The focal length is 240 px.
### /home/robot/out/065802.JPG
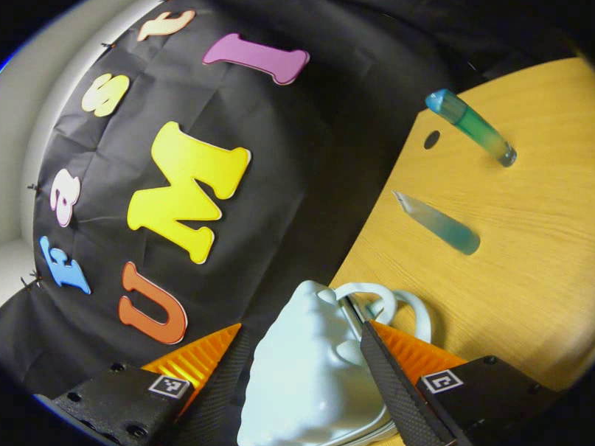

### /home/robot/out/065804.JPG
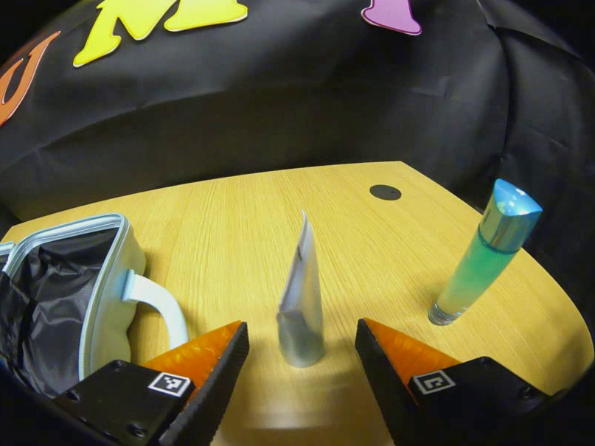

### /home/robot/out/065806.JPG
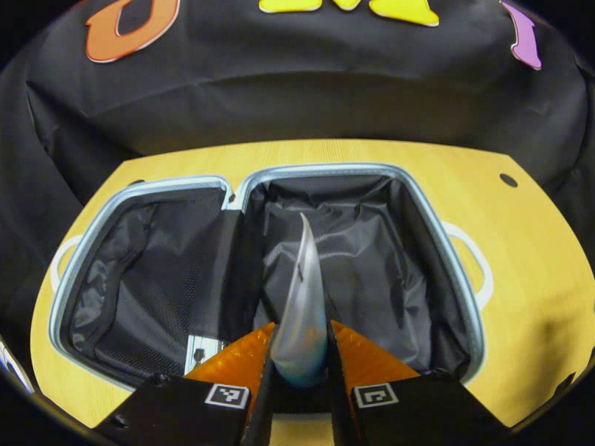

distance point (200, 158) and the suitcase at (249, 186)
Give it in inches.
Around 10.4 in, point to point.
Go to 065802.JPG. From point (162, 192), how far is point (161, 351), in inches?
roughly 24.9 in
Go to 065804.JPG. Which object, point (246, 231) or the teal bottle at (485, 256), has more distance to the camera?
Point (246, 231) is more distant.
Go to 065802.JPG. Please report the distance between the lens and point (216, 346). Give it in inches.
It's about 4.1 in away.
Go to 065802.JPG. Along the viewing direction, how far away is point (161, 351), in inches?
Looks like 24.3 in.
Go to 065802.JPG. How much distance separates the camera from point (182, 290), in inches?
Somewhere near 23.0 in.
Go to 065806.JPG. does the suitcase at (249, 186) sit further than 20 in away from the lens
No
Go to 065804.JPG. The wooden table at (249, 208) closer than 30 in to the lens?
Yes
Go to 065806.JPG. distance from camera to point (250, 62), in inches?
Somewhere near 12.8 in.
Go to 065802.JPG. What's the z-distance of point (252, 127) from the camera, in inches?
Roughly 20.6 in from the viewpoint.
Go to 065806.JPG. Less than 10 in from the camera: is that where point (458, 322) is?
Yes
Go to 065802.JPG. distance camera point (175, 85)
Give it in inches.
The depth is 19.7 in.
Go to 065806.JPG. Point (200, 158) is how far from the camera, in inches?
18.2 in, roughly.
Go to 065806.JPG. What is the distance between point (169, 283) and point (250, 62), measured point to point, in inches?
~16.7 in
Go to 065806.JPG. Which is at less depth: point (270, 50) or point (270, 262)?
Pretty sure it's point (270, 262).
